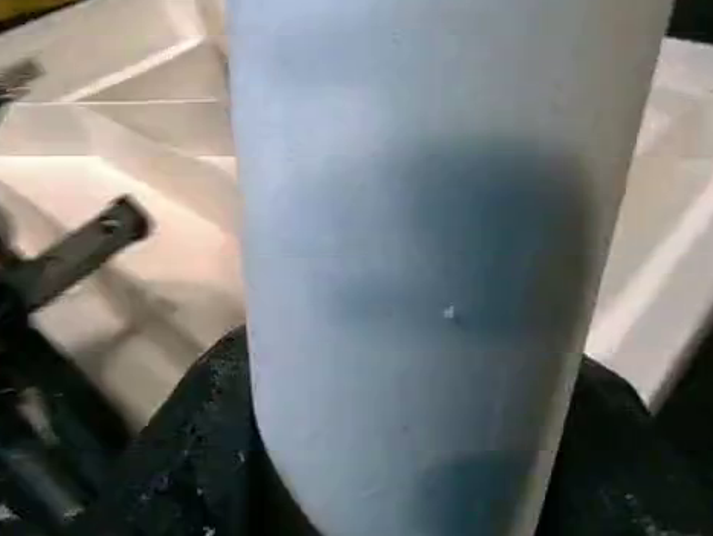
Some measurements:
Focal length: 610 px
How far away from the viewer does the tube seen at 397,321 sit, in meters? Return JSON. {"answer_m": 0.052}
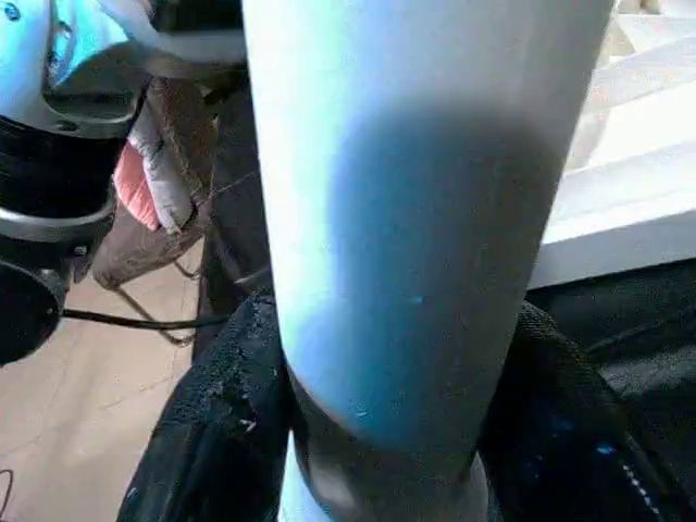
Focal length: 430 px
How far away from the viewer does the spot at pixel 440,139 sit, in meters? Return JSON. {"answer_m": 0.047}
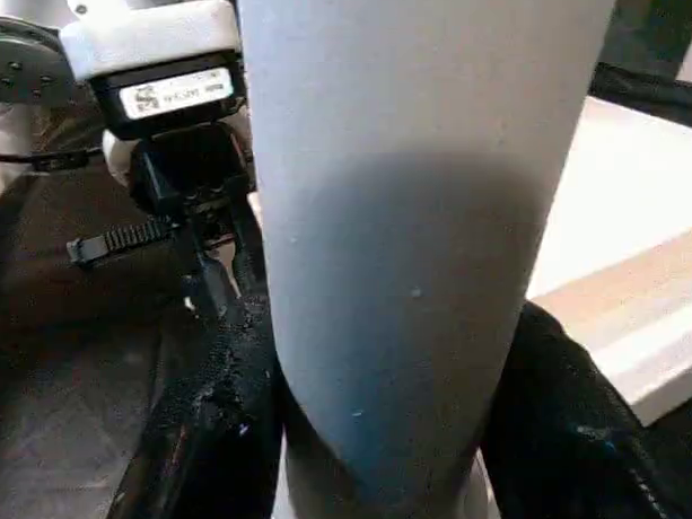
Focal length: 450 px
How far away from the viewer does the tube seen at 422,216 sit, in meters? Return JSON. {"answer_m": 0.050}
